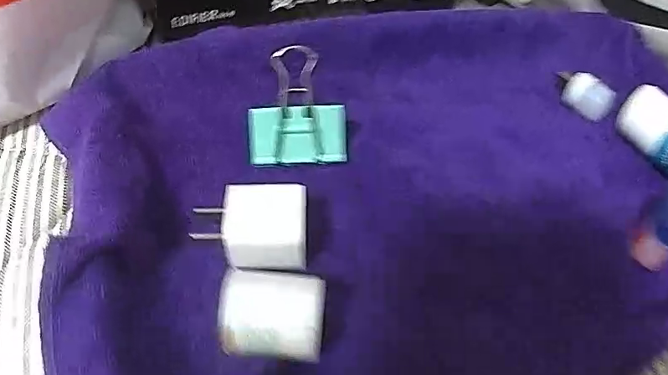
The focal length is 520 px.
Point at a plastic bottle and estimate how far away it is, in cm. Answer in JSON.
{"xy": [655, 123], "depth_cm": 21.8}
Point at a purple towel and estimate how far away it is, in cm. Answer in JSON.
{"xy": [469, 240], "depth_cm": 20.8}
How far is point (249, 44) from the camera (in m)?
0.245
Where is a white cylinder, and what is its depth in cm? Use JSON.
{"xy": [269, 312], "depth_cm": 16.2}
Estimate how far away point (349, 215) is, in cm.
21.5
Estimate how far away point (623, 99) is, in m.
0.261
